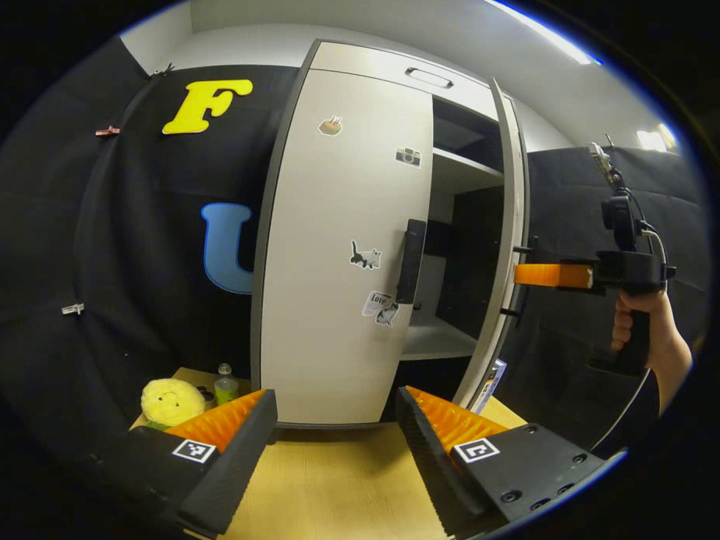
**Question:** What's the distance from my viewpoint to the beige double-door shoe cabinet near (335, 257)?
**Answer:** about 38.1 centimeters

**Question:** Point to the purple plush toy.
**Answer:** I can't spot any purple plush toy.

